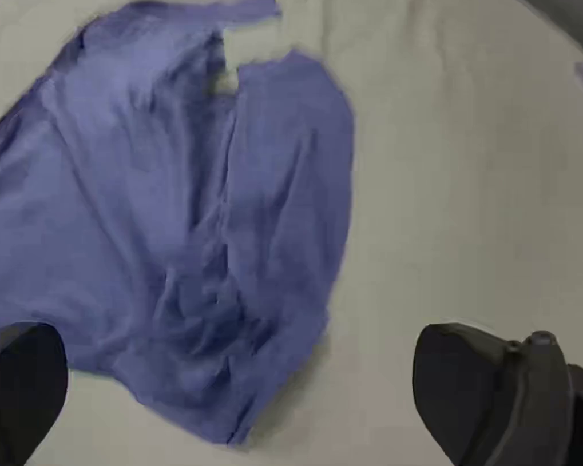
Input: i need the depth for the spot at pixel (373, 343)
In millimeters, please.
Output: 196 millimeters
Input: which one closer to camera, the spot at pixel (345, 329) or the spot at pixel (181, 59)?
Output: the spot at pixel (345, 329)
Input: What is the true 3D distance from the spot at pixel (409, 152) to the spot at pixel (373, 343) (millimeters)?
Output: 161 millimeters
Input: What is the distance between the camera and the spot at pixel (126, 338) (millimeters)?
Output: 192 millimeters
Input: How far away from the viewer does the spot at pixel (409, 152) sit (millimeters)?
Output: 266 millimeters
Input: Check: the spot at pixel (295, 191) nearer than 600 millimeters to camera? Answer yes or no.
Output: yes
